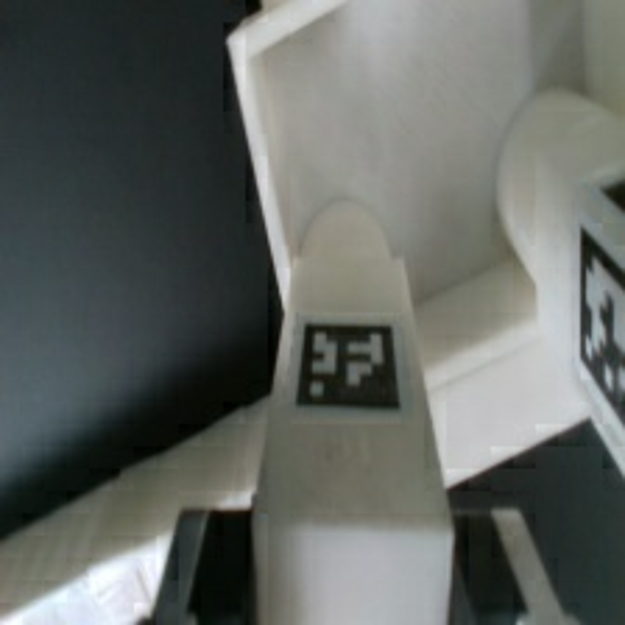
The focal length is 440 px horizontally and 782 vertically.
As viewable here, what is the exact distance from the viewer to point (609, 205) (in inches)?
3.82

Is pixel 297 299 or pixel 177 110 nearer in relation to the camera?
pixel 297 299

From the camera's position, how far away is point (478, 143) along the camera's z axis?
0.15m

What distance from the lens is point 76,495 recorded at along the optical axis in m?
0.18

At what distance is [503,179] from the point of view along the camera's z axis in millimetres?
144

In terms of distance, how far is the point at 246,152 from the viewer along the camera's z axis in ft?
0.48

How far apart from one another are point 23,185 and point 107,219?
0.03 m

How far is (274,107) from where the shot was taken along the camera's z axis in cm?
14.2

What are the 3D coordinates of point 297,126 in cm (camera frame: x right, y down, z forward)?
(-0.6, -3.3, 14.4)

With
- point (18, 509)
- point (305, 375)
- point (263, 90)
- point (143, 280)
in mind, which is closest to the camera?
point (305, 375)

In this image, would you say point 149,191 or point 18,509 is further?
point 18,509

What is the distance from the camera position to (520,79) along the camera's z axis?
0.14m

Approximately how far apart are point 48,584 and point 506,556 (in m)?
0.15

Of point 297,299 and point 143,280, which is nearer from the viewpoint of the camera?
point 297,299

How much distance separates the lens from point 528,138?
0.13 metres

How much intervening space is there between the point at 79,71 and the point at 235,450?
0.283 feet

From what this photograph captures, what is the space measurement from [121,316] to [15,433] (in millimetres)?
54

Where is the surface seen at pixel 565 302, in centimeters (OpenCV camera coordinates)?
(6.4, -0.1, 11.4)

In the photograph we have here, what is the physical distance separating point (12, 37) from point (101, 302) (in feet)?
0.18

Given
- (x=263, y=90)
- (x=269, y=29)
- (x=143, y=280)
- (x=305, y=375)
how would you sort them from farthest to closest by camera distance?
(x=143, y=280)
(x=263, y=90)
(x=269, y=29)
(x=305, y=375)

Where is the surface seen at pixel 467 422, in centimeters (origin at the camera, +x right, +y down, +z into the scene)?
(4.7, 2.0, 14.0)

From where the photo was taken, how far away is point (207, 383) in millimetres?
167

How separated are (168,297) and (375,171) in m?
0.08
